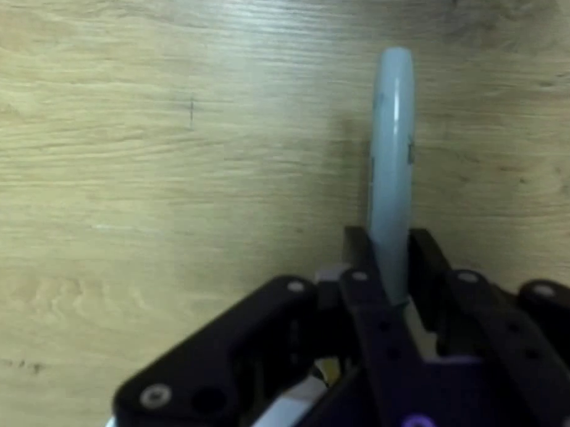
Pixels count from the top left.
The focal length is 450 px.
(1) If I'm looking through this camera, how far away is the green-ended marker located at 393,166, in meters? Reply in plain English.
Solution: The camera sees the green-ended marker located at 393,166 at a depth of 0.155 m.
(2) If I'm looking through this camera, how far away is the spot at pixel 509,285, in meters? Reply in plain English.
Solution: The camera sees the spot at pixel 509,285 at a depth of 0.295 m.
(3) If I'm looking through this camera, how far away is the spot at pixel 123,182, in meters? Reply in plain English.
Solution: The camera sees the spot at pixel 123,182 at a depth of 0.288 m.
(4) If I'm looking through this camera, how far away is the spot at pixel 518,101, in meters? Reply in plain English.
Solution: The camera sees the spot at pixel 518,101 at a depth of 0.266 m.
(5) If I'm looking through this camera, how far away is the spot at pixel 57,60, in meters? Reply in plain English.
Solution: The camera sees the spot at pixel 57,60 at a depth of 0.270 m.
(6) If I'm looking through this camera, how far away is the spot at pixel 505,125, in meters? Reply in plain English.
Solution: The camera sees the spot at pixel 505,125 at a depth of 0.269 m.
